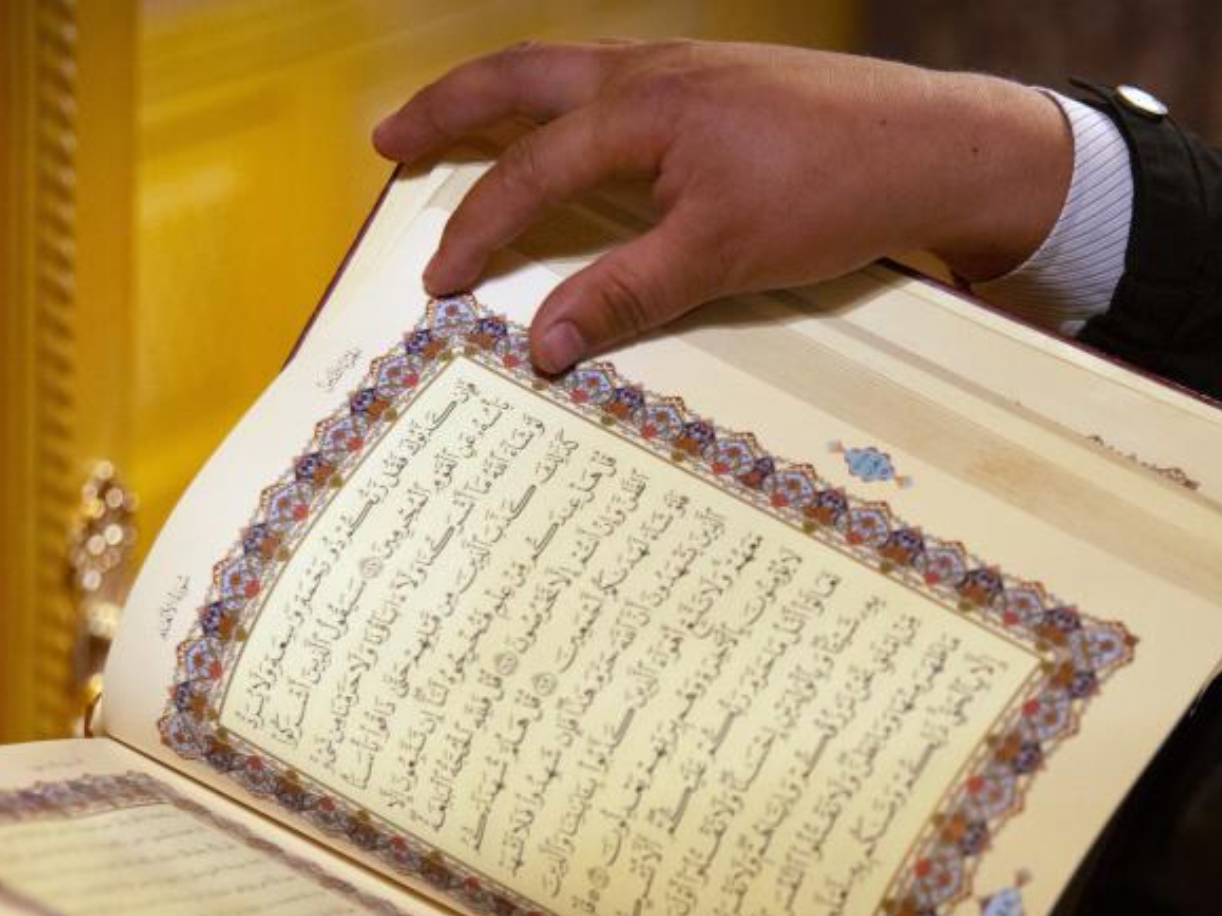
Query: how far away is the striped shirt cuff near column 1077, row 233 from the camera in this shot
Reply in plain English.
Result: Close to 71.0 centimetres.
